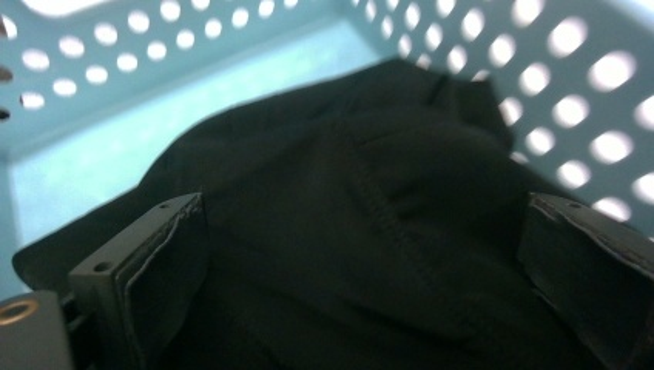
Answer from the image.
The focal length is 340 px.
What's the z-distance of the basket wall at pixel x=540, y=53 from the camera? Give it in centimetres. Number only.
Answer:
10.4
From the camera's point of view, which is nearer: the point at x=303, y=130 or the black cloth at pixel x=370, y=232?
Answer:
black cloth at pixel x=370, y=232
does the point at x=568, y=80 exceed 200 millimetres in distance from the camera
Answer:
no
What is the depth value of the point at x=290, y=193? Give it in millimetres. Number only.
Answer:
130
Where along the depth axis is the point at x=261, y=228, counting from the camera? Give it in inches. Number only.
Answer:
4.8
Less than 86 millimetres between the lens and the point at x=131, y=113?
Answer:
no
